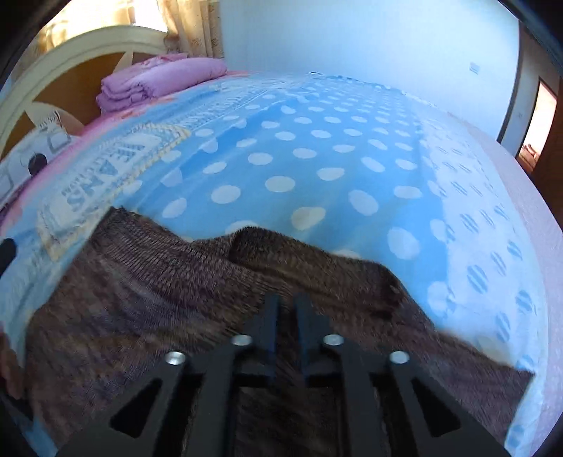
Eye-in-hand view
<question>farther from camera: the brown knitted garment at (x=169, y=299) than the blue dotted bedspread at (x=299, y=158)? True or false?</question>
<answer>false</answer>
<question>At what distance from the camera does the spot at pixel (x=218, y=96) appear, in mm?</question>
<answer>452 mm</answer>
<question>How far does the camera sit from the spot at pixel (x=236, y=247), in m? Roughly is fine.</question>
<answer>0.14 m</answer>
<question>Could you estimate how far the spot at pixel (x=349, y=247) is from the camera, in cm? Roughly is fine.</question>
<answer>16 cm</answer>
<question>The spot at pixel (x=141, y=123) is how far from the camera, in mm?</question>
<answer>374 mm</answer>
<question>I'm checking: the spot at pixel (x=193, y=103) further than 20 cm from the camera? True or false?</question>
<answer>true</answer>
